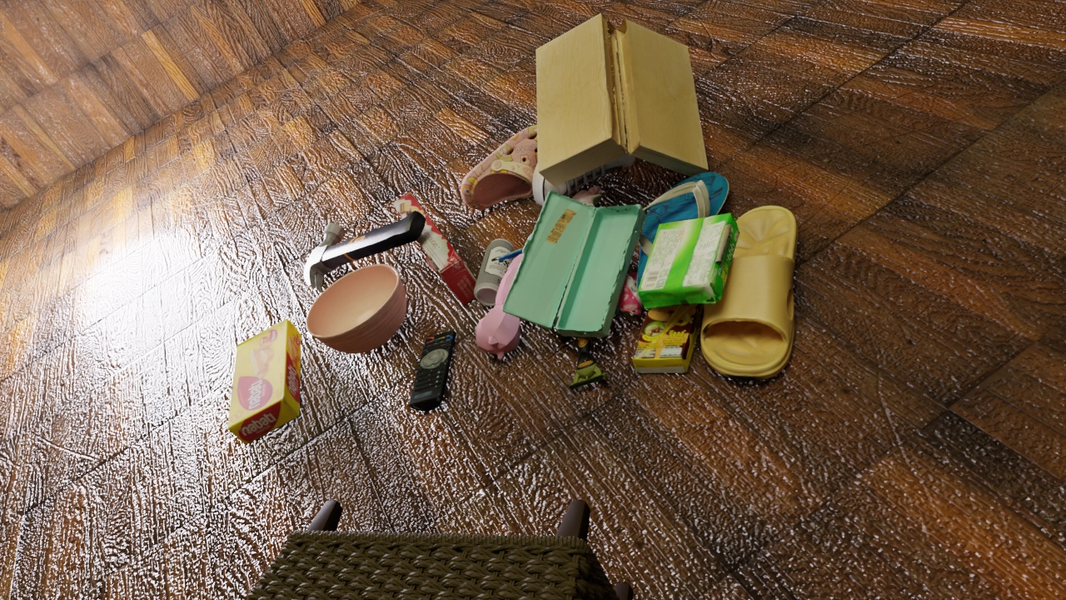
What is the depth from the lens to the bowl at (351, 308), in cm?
111.0
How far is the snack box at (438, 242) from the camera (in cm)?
118.5
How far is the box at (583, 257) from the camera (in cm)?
94.5
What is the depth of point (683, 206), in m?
0.944
